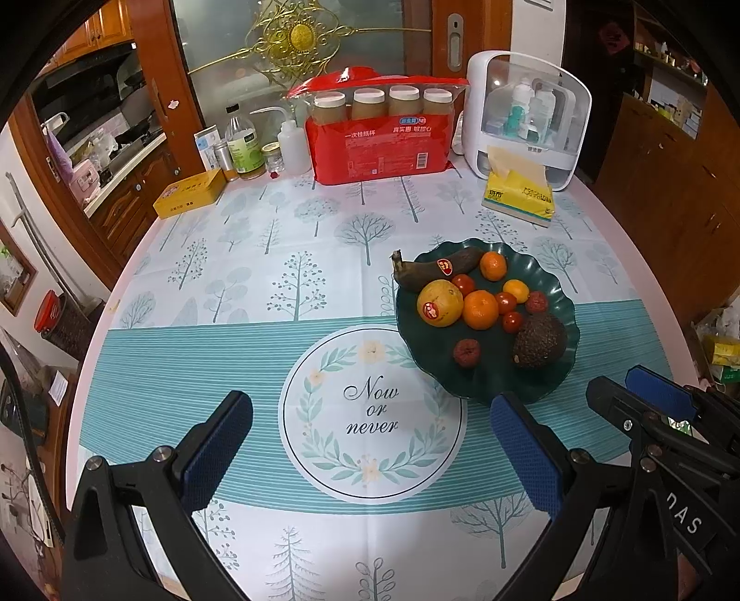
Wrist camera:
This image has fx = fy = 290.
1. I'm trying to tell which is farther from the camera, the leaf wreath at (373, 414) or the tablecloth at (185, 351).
The tablecloth, it's more distant.
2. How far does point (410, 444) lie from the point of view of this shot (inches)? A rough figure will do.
10 inches or so.
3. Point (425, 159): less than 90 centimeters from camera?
Yes
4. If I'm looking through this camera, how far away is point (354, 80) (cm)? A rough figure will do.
The camera is 37 centimeters from point (354, 80).
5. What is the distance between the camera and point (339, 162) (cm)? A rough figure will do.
Around 49 centimeters.
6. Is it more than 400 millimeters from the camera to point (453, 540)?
No
